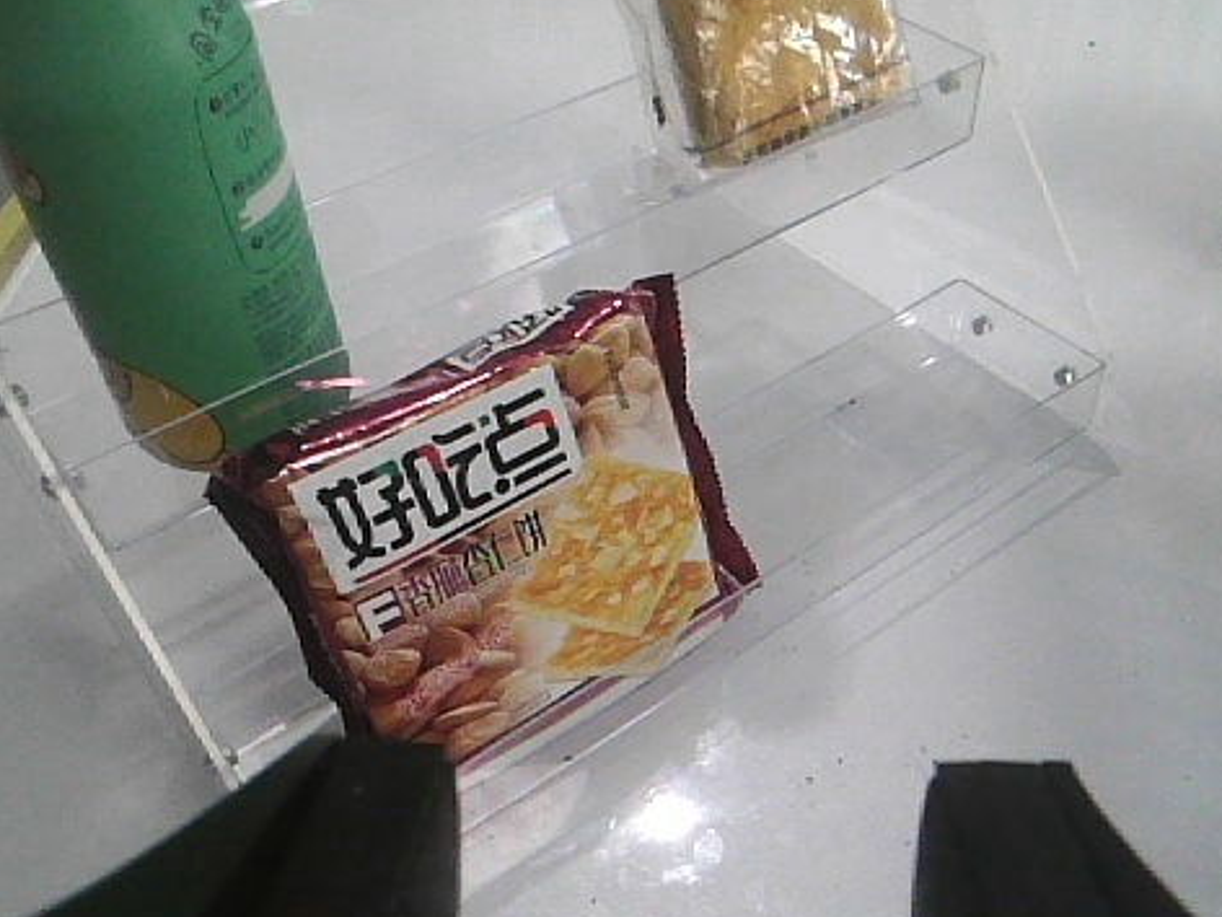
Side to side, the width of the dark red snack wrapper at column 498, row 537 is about 13 centimetres.
